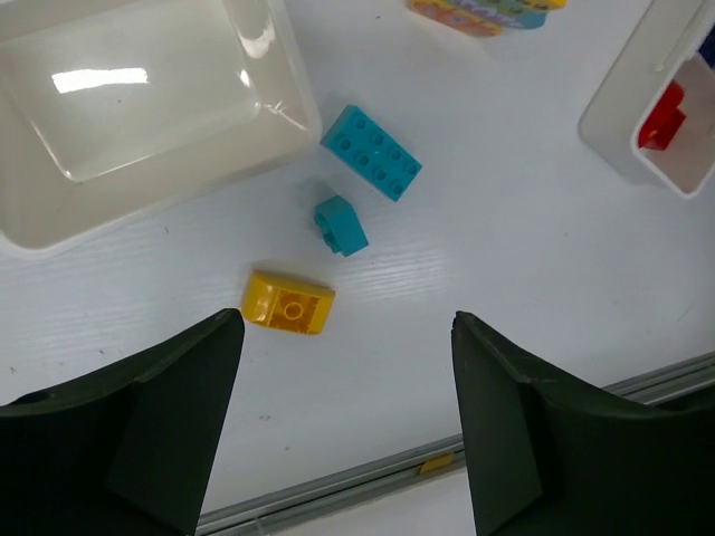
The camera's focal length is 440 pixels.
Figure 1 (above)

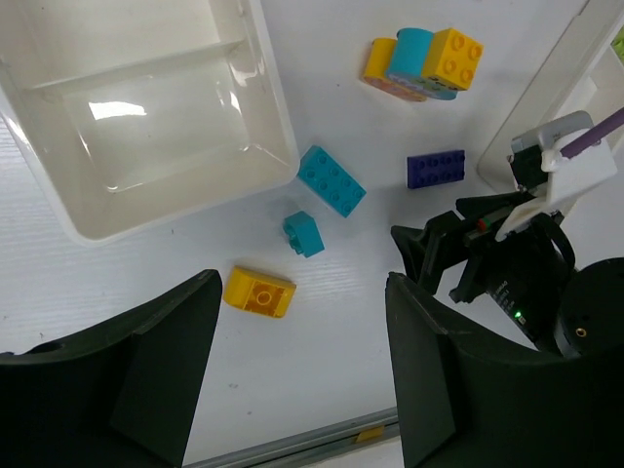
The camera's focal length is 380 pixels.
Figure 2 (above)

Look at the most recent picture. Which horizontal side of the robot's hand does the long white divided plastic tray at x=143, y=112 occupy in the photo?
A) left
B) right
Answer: A
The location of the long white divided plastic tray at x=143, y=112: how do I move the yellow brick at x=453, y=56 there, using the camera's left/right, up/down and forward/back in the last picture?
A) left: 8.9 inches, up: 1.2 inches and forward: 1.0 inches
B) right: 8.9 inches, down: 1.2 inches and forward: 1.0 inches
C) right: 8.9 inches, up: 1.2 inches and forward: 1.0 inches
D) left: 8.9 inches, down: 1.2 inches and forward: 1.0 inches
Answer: D
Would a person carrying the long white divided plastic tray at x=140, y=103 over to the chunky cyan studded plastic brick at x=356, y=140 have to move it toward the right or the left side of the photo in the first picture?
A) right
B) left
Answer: A
